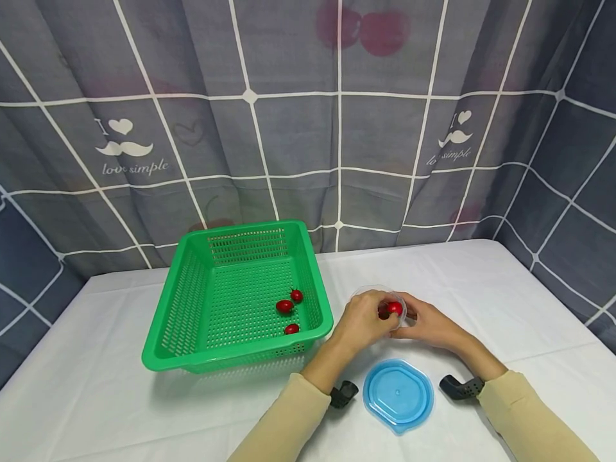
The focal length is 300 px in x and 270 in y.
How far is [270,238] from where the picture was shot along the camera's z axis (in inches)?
28.11

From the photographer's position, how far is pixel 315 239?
2.455 feet

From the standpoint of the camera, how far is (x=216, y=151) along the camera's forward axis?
22.82 inches

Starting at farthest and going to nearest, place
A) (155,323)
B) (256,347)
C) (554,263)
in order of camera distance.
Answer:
1. (554,263)
2. (155,323)
3. (256,347)

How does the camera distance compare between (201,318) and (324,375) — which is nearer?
(324,375)

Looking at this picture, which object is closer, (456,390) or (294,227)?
(456,390)

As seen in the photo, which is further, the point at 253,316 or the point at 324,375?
the point at 253,316

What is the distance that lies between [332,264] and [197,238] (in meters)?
0.306

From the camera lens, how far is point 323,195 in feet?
2.182

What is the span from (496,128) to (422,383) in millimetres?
542

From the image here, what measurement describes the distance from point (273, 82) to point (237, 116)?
0.088 metres

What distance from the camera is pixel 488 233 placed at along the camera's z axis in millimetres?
761

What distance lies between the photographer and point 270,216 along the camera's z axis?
0.694 metres

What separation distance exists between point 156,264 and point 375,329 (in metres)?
0.570

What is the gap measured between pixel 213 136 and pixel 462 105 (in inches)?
18.15

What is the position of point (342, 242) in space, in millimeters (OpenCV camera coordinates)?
(89, 34, 753)

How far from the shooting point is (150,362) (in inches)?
16.39

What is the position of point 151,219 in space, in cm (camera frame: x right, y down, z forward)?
(-31.3, -2.6, 64.1)

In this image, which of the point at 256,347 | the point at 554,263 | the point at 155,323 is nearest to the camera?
the point at 256,347

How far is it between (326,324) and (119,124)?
1.599 ft

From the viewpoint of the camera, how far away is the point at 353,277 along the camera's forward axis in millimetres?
674

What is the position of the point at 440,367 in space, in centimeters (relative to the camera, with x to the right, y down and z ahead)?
(21.7, 25.1, 46.6)

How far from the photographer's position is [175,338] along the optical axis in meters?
0.495
